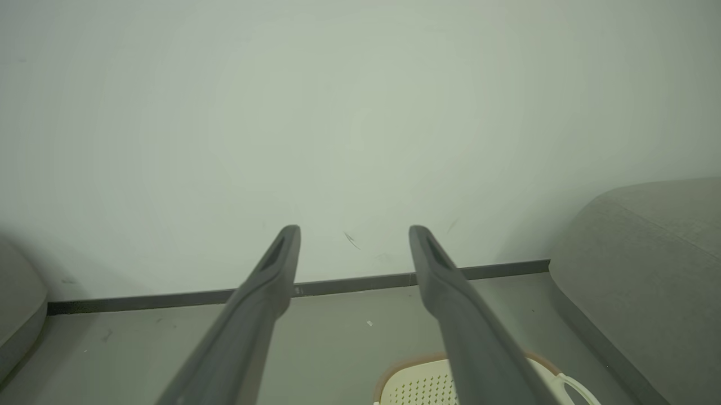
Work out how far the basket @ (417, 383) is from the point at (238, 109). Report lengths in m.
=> I get 0.556 m.
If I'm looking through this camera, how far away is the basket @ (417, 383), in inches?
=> The camera is 16.2 in from the basket @ (417, 383).
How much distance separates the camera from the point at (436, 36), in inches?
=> 18.9 in.
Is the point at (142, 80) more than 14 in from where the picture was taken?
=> yes
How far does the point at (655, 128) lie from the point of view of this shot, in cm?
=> It's roughly 59.5 cm from the lens.
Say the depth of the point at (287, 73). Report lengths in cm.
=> Estimated at 49.0 cm.
